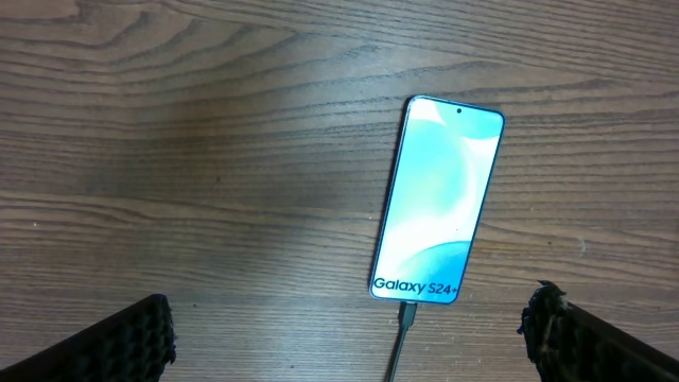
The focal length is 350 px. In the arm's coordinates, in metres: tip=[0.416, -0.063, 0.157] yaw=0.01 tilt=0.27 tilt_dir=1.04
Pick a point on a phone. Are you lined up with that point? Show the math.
Phone: pixel (451, 131)
Spot straight below the gripper: (307, 189)
Gap right in the picture ≈ 0.103 m
Gap up in the picture ≈ 0.043 m
Picture right, in the arm's axes = (cos(yaw), sin(yaw)) = (cos(0.01), sin(0.01)) = (1.000, 0.010)
Picture up, in the arm's axes = (-sin(yaw), cos(yaw)) = (-0.010, 1.000)
Move = gap right × picture right + gap up × picture up = 0.103 × (1.000, 0.010) + 0.043 × (-0.010, 1.000) = (0.103, 0.044) m
Target = tip + move = (0.416, -0.063) + (0.103, 0.044) = (0.519, -0.019) m
Distance to move = √(0.103² + 0.044²) = 0.112 m
Lined up (within 0.02 m)? 0.112 ≥ 0.02, so no
